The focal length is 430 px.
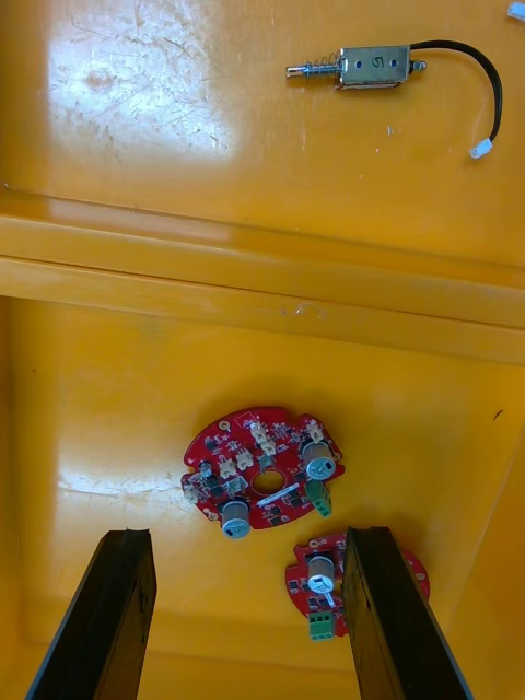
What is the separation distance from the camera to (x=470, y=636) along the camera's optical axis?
0.917ft

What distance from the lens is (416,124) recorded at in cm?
20.4

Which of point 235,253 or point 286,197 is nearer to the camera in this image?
point 235,253

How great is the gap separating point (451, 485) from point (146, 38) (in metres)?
0.294

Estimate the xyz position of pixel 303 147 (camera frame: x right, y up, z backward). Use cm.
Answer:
(2.5, 9.3, -20.8)

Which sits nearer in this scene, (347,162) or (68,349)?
(347,162)

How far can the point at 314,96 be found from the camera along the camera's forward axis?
201mm

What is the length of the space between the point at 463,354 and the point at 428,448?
0.348 feet

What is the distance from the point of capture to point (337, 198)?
0.215 meters

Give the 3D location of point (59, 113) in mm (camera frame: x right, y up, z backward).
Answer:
(-92, 108, -204)

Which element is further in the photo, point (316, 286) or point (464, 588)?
point (464, 588)

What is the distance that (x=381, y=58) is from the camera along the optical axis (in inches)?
7.23

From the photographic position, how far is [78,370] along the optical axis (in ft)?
0.796

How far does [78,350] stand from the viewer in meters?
0.239

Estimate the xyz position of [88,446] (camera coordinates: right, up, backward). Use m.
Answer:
(-0.099, -0.065, -0.258)

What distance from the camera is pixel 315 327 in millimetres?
168

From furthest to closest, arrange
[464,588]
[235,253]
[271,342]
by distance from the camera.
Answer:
[464,588]
[271,342]
[235,253]

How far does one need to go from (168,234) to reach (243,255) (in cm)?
3.4

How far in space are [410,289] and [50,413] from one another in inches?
8.22

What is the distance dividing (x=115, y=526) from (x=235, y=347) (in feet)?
0.483

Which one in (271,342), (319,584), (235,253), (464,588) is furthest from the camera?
(464,588)

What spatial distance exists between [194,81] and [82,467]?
0.731ft

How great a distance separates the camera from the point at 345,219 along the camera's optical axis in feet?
0.716
